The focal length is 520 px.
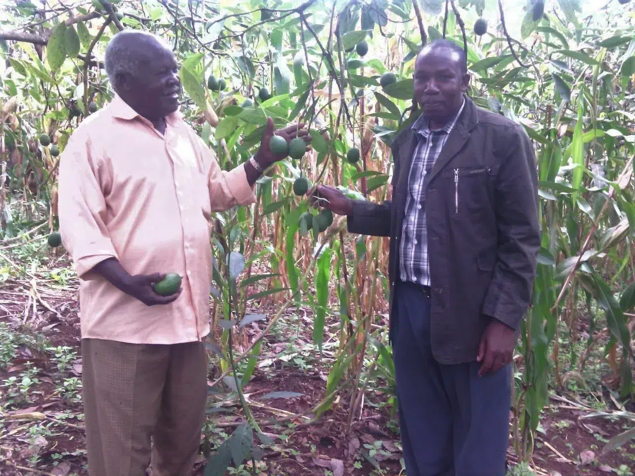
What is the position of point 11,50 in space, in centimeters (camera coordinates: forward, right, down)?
(405, -237, -145)

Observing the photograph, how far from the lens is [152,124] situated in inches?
54.0

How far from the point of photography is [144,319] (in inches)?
51.1

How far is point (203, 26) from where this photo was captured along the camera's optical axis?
2.12 meters

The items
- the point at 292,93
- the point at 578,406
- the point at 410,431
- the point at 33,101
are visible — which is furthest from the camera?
the point at 33,101

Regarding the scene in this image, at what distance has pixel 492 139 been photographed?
4.22 ft

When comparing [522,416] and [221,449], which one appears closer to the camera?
[221,449]

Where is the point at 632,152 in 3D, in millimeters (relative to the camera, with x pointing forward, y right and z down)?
(1970, 1185, -322)

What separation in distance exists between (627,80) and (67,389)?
8.47 feet

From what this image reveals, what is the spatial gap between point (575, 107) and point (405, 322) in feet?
4.76

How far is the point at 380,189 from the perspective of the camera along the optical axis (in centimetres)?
225

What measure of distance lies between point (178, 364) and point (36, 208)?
142 inches

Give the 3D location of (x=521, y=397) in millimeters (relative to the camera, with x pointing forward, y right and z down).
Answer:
(1748, 682, 534)

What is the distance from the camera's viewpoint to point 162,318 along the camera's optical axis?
1.31 m

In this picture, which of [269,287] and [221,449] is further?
[269,287]

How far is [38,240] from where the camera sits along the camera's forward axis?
14.3 ft

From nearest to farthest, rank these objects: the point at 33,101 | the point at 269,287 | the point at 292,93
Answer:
the point at 292,93 < the point at 269,287 < the point at 33,101

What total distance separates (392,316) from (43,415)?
148cm

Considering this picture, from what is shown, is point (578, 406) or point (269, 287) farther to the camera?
point (269, 287)

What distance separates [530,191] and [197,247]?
853mm

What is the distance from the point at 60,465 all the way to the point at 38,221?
199cm

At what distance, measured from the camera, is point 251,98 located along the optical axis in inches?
81.4

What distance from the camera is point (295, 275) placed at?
6.77 feet
